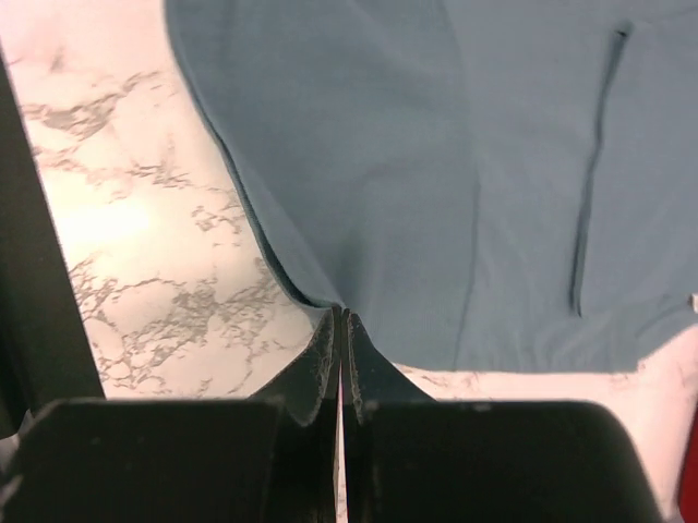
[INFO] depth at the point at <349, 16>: 0.198 m
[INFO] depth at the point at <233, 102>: 0.189 m
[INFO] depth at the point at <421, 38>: 0.213 m
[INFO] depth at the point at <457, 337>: 0.273 m
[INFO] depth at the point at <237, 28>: 0.182 m
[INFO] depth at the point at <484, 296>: 0.272 m
